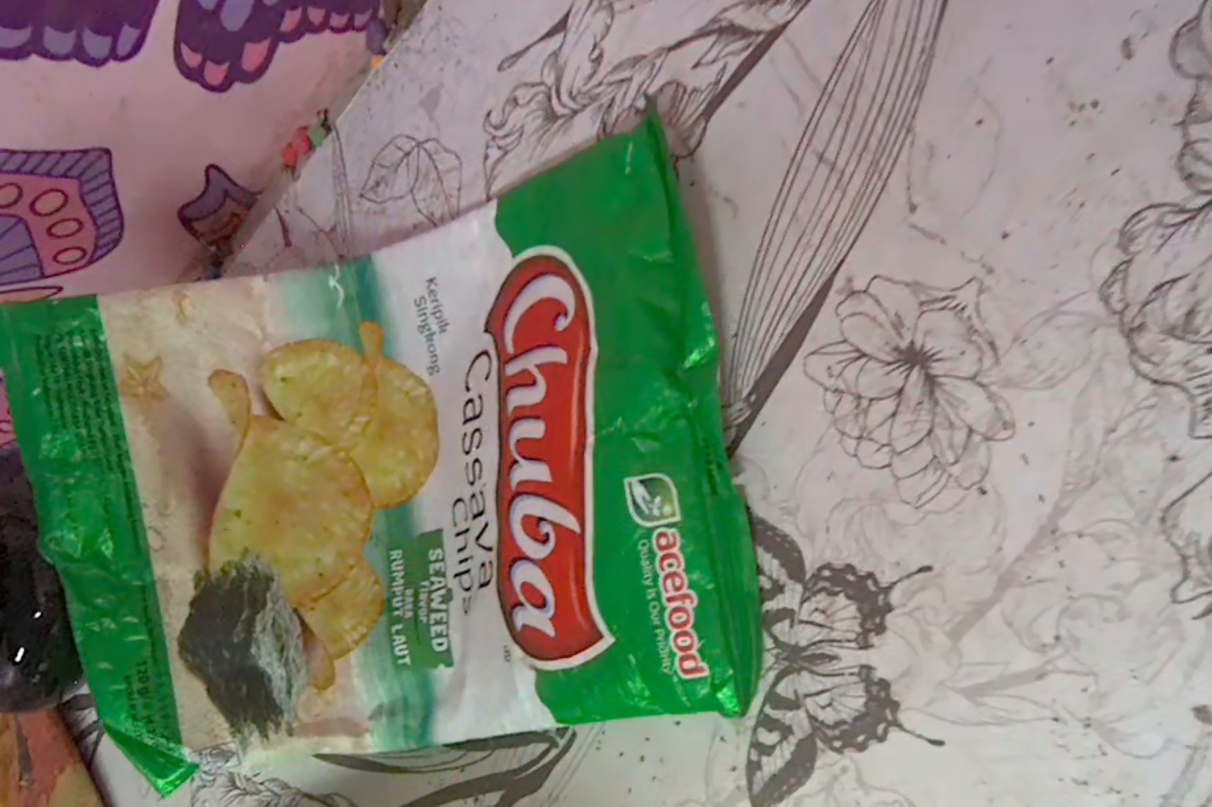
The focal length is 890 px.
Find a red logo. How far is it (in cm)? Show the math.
Pixel: (545, 302)
Opposite edges: (533, 249), (557, 667)
Size in pixels = √((557 - 533)² + (667 - 249)²) = 419 px
Actual size ≈ 14.1 cm
Distance from the camera = focal length · actual size / size in pixels = 890 · 14.1 / 419 = 29.9 cm
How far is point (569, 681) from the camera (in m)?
0.30
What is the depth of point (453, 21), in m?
0.36
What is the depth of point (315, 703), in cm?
35.8
